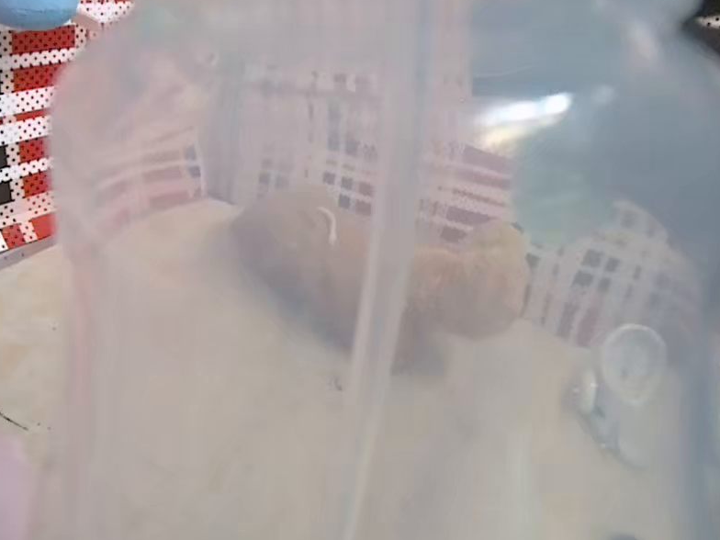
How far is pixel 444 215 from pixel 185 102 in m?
0.033

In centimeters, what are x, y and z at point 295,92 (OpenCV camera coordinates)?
(-0.7, -1.8, 6.4)

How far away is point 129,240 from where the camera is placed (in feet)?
0.247

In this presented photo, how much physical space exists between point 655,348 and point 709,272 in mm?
18

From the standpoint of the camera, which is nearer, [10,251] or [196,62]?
[196,62]

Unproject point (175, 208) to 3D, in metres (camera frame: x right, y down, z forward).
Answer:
(-0.023, -0.007, 0.077)

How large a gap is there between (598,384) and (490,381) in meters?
0.010

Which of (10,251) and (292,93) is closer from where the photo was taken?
(292,93)

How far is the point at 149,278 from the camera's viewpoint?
75 mm

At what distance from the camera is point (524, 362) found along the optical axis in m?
0.062

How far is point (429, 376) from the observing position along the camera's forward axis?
6.3cm

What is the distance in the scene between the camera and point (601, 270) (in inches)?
2.47

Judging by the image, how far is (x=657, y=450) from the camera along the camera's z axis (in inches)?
2.46

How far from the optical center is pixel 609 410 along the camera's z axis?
0.201 ft

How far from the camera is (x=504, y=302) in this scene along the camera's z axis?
6.3 cm
